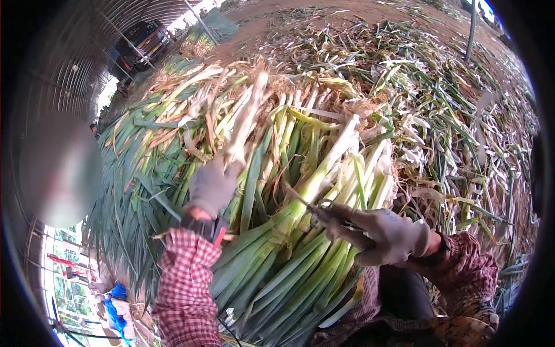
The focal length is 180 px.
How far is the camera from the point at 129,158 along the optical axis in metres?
0.463

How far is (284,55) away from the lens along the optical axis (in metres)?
1.400

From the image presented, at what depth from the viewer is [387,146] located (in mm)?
442

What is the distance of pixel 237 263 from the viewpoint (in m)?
0.321

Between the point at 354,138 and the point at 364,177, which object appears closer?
the point at 364,177

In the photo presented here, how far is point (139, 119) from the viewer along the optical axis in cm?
47.8

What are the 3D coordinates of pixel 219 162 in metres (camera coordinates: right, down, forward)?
(-0.105, -0.018, 0.328)

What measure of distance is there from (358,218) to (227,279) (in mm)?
281

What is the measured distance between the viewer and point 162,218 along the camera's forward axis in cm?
41.3

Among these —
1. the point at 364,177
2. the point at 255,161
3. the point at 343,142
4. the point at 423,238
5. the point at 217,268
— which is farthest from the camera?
the point at 255,161

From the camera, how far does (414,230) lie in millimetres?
184

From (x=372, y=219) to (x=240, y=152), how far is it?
10.50 inches

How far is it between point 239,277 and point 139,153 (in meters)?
0.515

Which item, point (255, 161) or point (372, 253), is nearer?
point (372, 253)

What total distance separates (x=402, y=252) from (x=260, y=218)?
33.0 centimetres

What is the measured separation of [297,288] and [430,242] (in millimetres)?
281

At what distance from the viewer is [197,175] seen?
30.9 centimetres

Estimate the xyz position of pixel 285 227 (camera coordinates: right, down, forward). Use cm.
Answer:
(2.1, 11.4, 35.4)

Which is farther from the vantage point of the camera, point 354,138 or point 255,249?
point 354,138

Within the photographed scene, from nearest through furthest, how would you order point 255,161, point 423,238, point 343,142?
point 423,238 → point 343,142 → point 255,161

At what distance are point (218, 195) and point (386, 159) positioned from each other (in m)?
0.407

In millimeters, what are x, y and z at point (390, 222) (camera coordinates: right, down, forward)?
(168, 72, 209)

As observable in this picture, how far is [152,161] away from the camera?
18.31 inches
